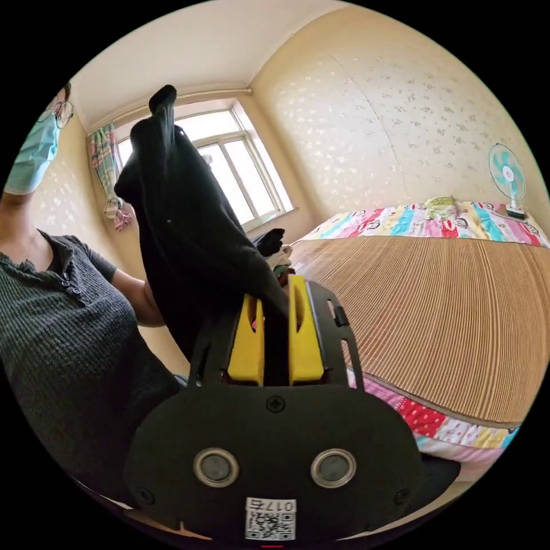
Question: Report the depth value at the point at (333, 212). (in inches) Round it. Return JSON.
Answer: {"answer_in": 70}

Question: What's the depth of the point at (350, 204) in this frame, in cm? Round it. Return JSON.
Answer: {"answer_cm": 154}

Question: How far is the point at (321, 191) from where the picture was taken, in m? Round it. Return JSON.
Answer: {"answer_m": 1.74}

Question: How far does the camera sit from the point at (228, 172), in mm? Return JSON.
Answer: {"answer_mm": 1694}

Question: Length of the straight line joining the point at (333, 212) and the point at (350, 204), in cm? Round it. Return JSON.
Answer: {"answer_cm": 27}

